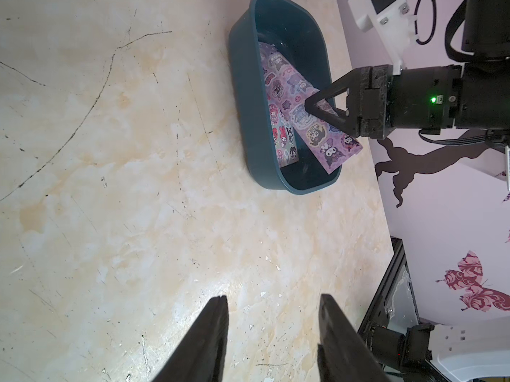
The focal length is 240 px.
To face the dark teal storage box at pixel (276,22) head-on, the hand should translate 1.3 centimetres to the right and 11.5 centimetres up.
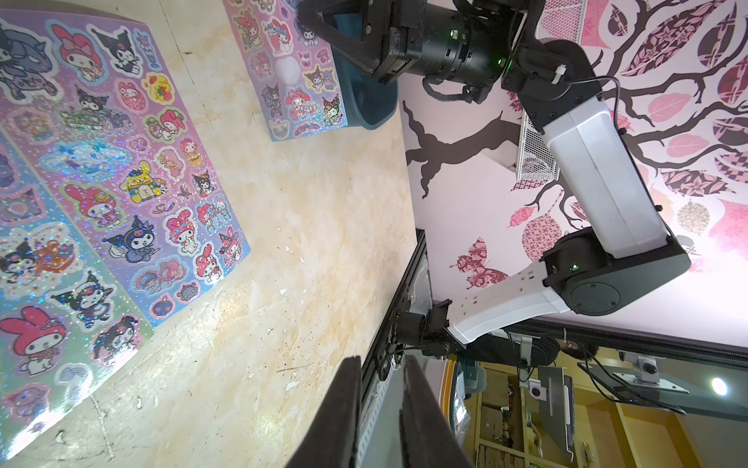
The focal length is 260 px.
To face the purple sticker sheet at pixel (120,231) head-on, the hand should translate 15.5 centimetres to the left and 1.3 centimetres up.
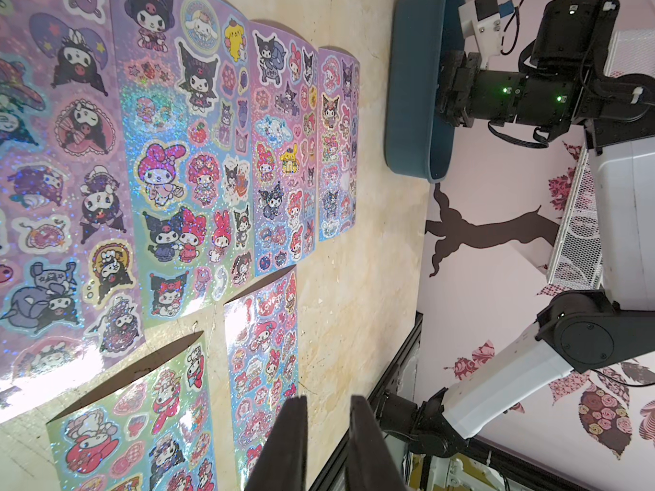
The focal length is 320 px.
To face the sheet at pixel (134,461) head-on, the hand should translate 10.5 centimetres to the left and 10.0 centimetres down.
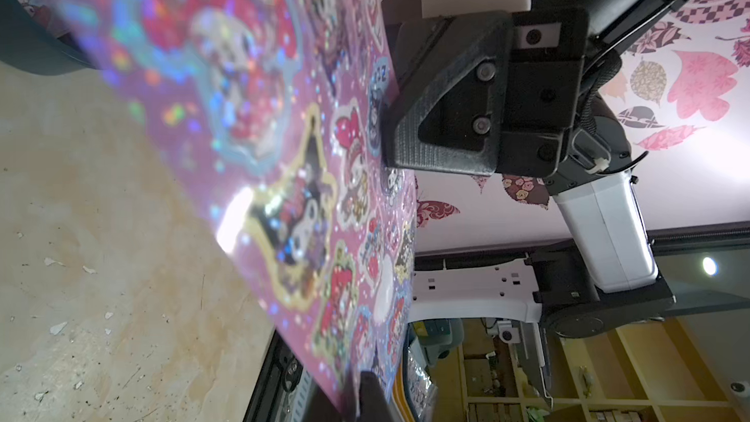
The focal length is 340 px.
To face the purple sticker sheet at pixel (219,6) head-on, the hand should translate 1.7 centimetres to the left and 8.9 centimetres up.
